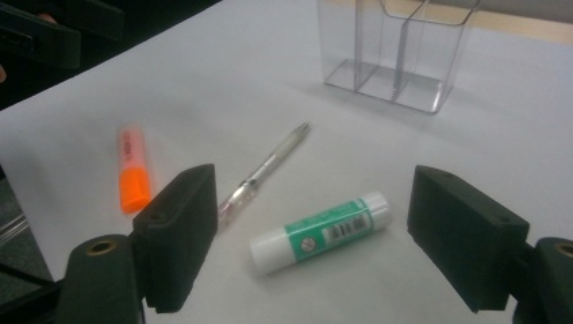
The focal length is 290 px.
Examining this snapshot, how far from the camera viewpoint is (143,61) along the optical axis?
17.24 inches

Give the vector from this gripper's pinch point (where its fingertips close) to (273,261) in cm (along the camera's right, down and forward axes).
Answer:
(-1.7, 5.7, 7.7)

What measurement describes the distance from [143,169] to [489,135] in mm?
312

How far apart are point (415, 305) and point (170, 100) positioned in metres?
0.327

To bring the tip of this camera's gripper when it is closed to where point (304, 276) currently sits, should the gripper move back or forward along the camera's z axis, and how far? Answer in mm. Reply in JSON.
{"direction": "forward", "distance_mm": 84}

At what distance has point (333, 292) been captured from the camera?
0.615ft

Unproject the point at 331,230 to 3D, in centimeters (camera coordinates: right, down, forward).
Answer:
(3.0, 4.5, 19.2)

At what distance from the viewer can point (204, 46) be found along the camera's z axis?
1.444 feet

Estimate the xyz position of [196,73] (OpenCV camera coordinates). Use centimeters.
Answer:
(-12.0, -11.8, 39.3)

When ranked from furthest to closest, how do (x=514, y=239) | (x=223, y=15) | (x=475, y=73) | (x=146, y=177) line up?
(x=223, y=15) → (x=475, y=73) → (x=146, y=177) → (x=514, y=239)

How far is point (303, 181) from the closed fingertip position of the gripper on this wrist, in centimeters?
13.7

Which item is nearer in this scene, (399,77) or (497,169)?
(497,169)

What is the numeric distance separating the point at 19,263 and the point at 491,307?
141.0 centimetres

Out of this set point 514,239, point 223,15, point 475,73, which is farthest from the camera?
point 223,15

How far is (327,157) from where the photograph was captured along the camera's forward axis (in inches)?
10.36

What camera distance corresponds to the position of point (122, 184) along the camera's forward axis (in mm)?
261

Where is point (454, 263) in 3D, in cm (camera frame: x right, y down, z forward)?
(4.6, 2.8, 7.9)

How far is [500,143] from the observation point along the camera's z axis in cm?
24.5

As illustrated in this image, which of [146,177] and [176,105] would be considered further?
[176,105]

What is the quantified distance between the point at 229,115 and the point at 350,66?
13.8cm

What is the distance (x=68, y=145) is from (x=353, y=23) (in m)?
0.330

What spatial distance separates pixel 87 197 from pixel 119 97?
16.1 centimetres

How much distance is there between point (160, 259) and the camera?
66 mm

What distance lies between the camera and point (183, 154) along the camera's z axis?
0.293 metres

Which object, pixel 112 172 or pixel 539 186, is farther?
pixel 112 172

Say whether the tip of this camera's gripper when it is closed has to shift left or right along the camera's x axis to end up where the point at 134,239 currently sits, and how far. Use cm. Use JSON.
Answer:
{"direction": "left", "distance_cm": 4.3}

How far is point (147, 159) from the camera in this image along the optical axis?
0.294 meters
